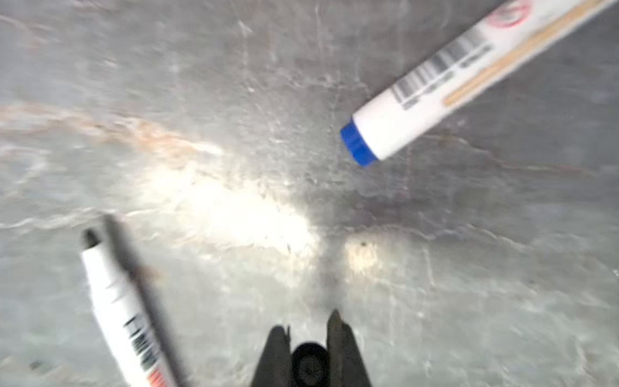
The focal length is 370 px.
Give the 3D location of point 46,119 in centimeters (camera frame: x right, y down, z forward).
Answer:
(-8.9, -2.4, 12.1)

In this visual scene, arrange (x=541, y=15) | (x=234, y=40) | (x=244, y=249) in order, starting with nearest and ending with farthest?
1. (x=541, y=15)
2. (x=234, y=40)
3. (x=244, y=249)

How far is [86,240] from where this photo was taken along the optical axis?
133mm

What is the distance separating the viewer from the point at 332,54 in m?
0.099

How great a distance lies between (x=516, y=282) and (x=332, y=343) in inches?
2.66

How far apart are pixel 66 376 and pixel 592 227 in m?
0.207

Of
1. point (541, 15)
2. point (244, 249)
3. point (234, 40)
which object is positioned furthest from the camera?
point (244, 249)

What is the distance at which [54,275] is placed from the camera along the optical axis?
0.149 m

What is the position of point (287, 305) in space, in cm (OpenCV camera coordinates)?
(-0.8, 3.6, 13.7)

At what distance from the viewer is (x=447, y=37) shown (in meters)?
0.093

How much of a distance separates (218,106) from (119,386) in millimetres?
127

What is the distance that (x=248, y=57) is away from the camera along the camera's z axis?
10.3cm

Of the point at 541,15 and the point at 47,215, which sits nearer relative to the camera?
the point at 541,15

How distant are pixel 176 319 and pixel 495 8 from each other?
0.145 metres

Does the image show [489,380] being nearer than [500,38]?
No

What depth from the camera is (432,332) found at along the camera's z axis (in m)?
0.131

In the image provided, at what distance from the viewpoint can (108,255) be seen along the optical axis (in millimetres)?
133

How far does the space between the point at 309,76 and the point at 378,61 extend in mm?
20

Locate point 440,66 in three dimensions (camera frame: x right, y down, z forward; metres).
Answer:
(0.032, -0.029, 0.085)

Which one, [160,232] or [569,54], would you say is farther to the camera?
[160,232]

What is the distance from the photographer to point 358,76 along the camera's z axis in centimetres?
10.0

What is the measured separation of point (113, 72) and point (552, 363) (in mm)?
167

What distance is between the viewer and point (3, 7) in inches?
4.24
